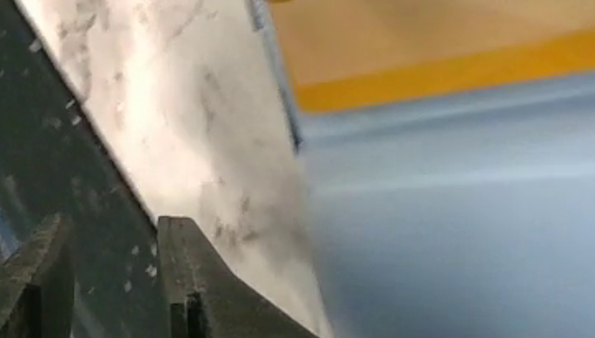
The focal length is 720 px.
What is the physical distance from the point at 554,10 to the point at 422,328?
71mm

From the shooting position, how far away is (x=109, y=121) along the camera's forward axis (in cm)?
18.6

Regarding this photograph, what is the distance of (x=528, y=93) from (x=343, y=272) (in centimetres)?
5.7

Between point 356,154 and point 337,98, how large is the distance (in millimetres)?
12

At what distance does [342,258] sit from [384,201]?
0.018 meters

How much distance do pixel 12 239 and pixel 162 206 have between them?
72 millimetres

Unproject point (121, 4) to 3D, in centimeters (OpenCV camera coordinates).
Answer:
(-4.4, -4.1, 17.2)

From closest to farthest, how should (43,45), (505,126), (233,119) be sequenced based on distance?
(505,126)
(233,119)
(43,45)

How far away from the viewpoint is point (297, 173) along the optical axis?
0.528 feet

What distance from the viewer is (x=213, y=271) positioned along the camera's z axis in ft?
0.356

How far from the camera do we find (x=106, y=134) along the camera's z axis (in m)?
0.188

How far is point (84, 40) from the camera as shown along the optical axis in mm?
181

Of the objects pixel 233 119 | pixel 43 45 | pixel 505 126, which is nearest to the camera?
pixel 505 126

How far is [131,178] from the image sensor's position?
18.8 centimetres

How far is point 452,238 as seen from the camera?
0.483 feet

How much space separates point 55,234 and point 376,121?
2.62 inches

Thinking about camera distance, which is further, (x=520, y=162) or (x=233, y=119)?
(x=233, y=119)

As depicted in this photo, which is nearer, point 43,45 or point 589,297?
point 589,297

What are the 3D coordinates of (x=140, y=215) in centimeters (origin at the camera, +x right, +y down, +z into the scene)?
(-4.3, 1.3, 19.1)

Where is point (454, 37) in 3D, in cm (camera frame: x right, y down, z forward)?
(2.6, -2.3, 13.1)

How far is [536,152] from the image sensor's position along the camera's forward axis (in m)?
0.133

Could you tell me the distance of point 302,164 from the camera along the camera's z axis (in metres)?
0.160

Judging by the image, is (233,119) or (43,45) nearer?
(233,119)
